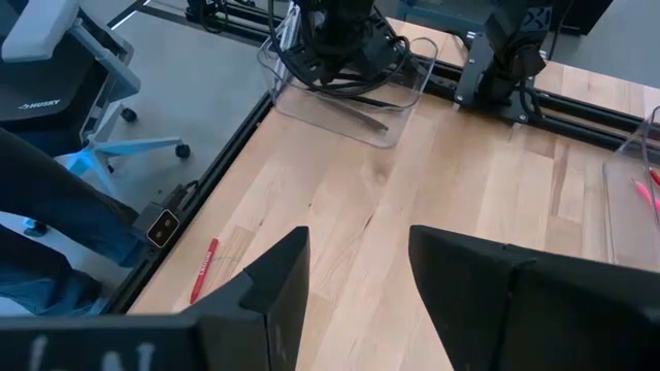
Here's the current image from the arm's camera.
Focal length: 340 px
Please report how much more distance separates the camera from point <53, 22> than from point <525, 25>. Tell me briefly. About 0.27 m further away.
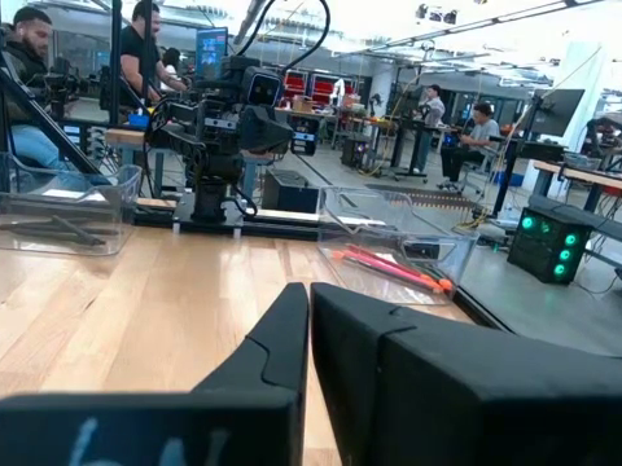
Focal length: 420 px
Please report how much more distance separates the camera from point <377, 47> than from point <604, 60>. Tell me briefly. About 0.62 m further away.
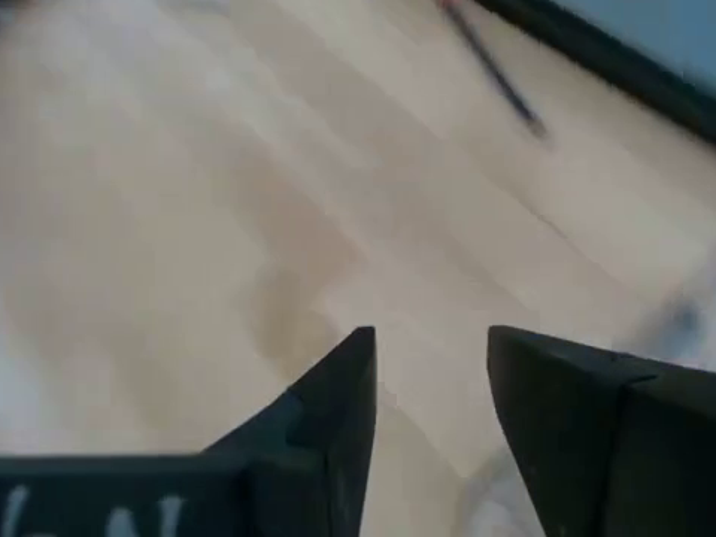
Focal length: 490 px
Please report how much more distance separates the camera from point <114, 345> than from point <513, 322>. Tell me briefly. About 0.09 m further away.
